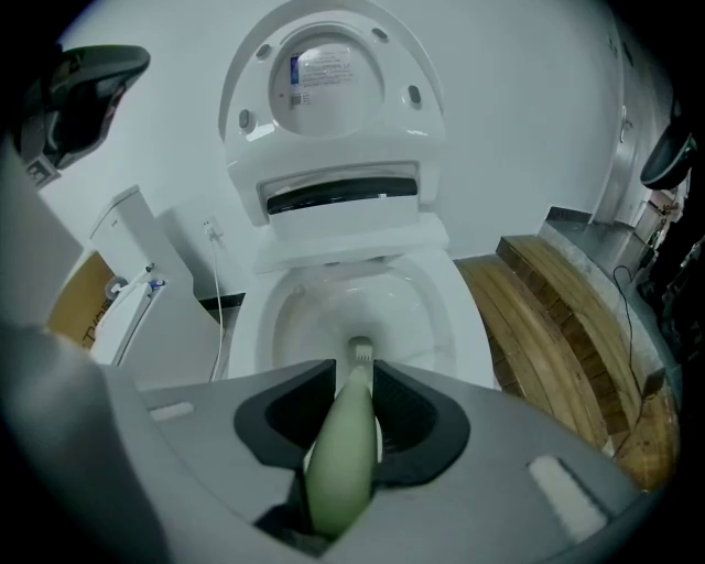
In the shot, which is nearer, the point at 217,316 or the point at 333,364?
the point at 333,364

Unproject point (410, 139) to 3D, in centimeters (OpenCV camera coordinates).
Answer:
(9.4, -23.5, 22.3)

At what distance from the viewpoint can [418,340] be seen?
0.310 metres

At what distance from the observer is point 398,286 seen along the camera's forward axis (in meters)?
0.382

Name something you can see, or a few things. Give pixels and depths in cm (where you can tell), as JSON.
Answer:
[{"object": "pale green toilet brush", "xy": [342, 464]}, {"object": "toilet bowl", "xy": [468, 342], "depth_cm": 17.9}]

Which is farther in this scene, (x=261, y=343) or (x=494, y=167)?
(x=494, y=167)

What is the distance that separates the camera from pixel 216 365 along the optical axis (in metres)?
0.542

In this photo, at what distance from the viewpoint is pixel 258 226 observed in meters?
0.302

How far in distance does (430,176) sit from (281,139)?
0.886 feet

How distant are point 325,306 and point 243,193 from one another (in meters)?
0.307

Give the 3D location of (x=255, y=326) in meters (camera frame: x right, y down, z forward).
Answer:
(-0.155, 0.075, 0.230)

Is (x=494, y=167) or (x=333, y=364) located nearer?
(x=333, y=364)

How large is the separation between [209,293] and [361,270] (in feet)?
2.733

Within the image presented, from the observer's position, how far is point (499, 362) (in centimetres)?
41.2

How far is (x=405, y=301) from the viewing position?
0.365 m

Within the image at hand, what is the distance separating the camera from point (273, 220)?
0.295m

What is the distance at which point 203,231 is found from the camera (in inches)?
19.04

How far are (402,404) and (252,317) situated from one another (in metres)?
0.255
